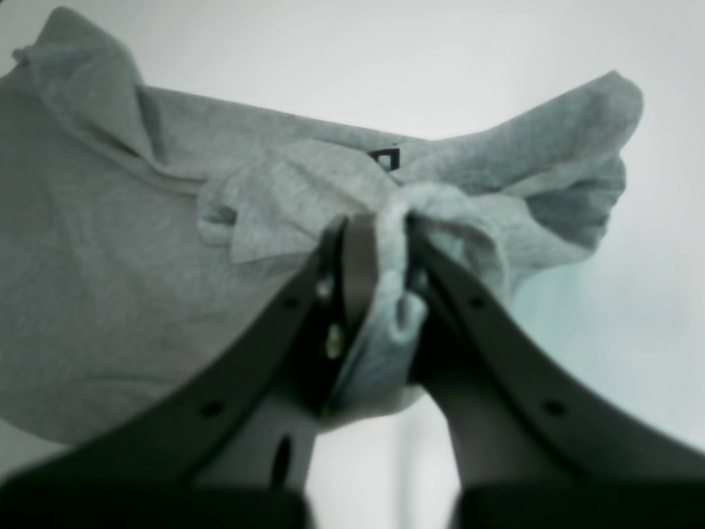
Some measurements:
Pixel (446,79) — depth? Answer in a sentence.

It's 32.9 centimeters away.

If I'm looking through this camera, how far away is pixel (460,72)? Tell me briefly.

Somewhere near 32.7 centimeters.

How far back from the lens is pixel (523,86)? Answer in a sentence.

Pixel (523,86) sits about 30.9 centimeters away.

